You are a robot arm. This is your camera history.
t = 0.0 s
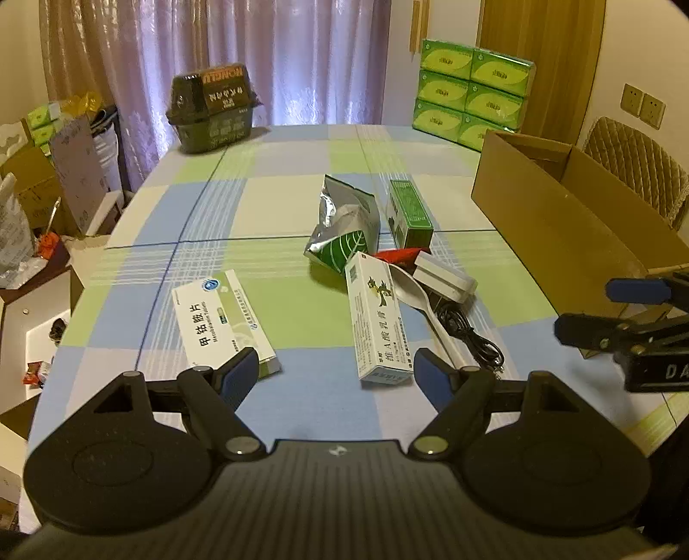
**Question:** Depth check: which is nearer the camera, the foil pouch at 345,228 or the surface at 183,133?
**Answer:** Closer: the foil pouch at 345,228

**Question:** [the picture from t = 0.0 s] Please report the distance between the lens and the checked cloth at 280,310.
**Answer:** That's 317 millimetres.

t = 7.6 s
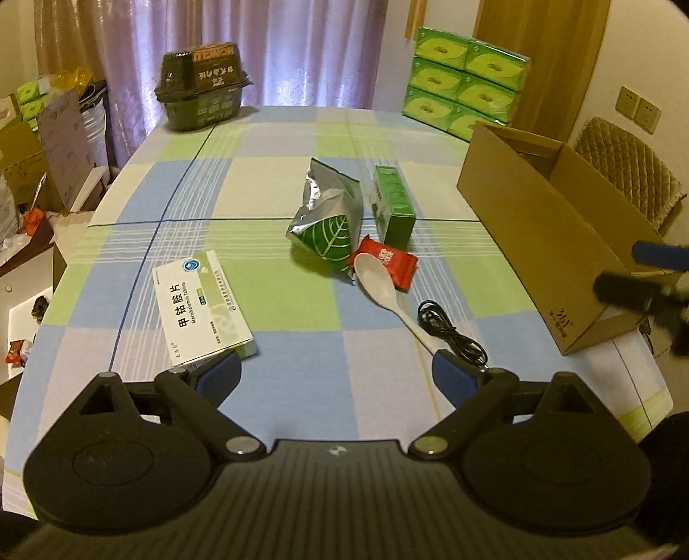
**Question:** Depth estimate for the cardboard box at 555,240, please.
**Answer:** Maybe 297 millimetres.

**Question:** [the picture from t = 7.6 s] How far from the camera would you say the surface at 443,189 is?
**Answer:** Maybe 500 millimetres.

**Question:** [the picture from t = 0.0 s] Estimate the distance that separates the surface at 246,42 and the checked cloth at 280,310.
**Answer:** Close to 1439 millimetres.

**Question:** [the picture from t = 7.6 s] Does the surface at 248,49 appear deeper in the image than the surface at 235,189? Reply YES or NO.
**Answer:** YES.

